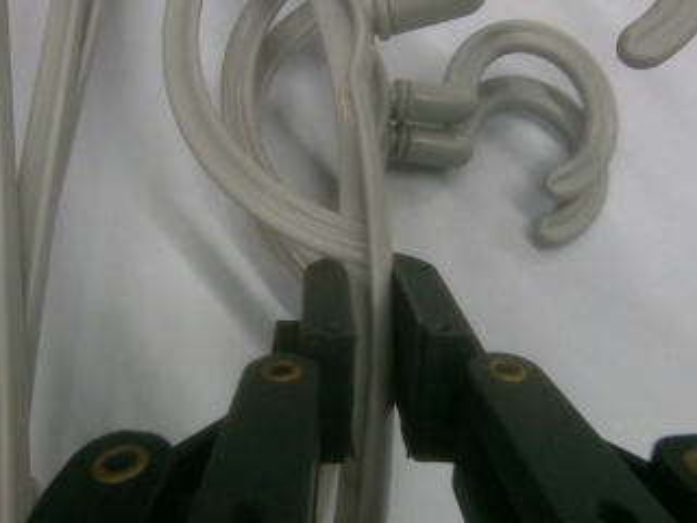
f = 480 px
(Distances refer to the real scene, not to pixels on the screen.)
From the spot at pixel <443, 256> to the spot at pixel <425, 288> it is 7.8 cm.
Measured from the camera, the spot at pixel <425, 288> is 8.9 cm away.
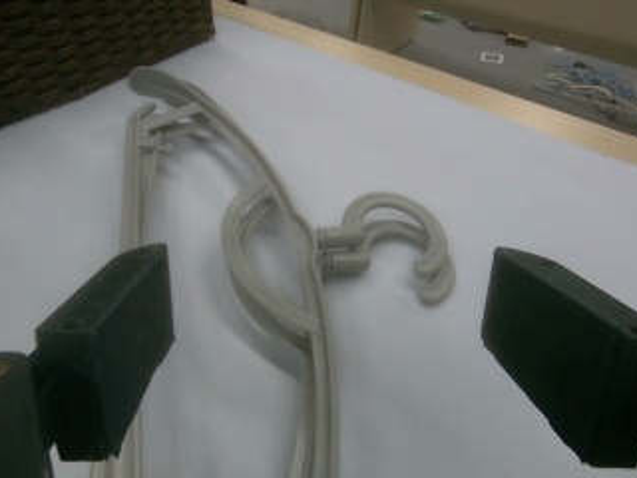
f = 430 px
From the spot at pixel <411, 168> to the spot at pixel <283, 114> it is 12.3 cm.
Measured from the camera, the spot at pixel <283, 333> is 21.3 cm away.
